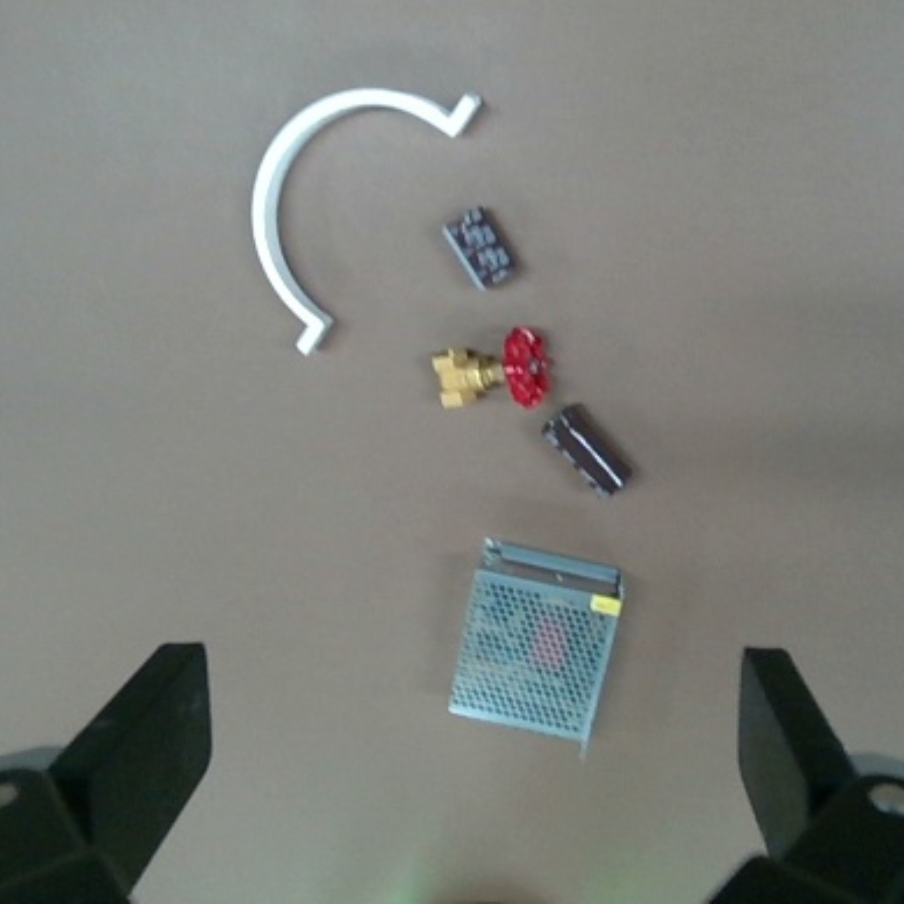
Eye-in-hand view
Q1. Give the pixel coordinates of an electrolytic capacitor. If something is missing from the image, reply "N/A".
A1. (584,449)

